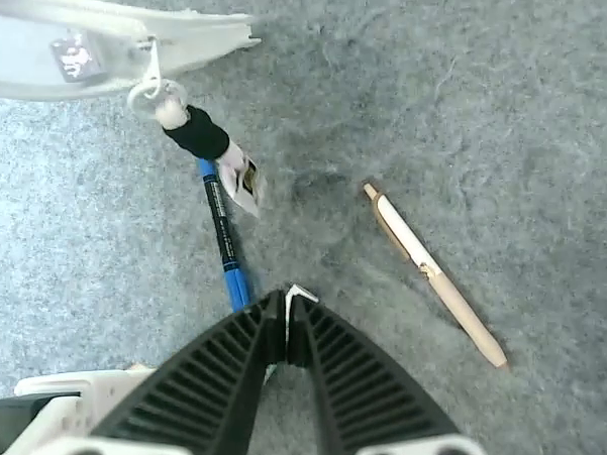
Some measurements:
How far off is the blue pen at (x=223, y=246) from whoever took this picture? Answer: 32.5 cm.
Give me the depth of the beige pen at (x=430, y=276). Answer: 28.2 cm.
From the camera's point of view, which is nearer: point (x=480, y=406) or point (x=168, y=311)? Answer: Point (x=480, y=406).
Please report the distance between the lens and point (x=25, y=358). Answer: 36.9 cm.
Please identify which of point (x=265, y=356) and point (x=514, y=75) is nearest the camera. Answer: Point (x=265, y=356).
How far away does point (x=416, y=376) sit from the point where this was shot? Answer: 27.9 cm.
Could you estimate how far point (x=352, y=406) is from the camera? Answer: 9.1 cm.
